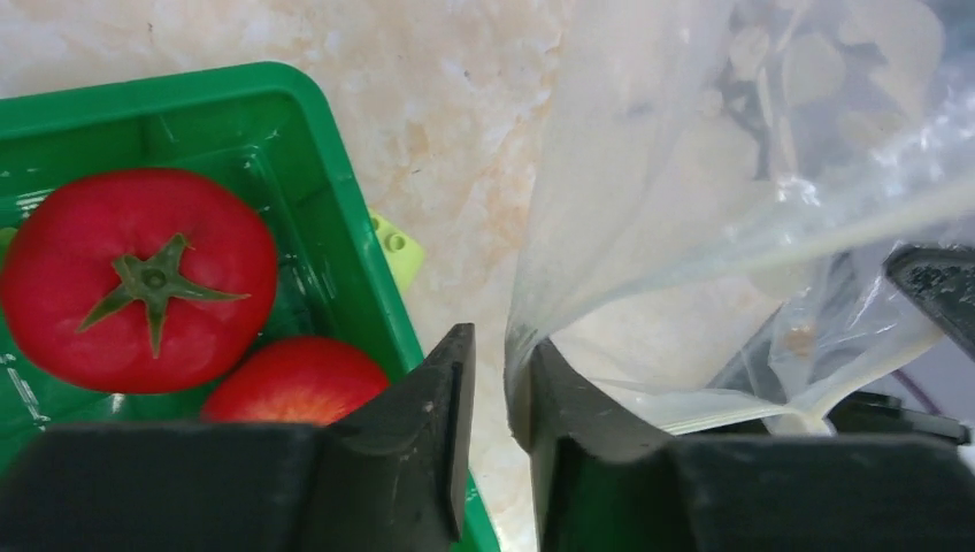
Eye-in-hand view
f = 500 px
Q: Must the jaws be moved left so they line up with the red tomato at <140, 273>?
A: yes
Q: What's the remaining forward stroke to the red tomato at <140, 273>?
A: 1.8 centimetres
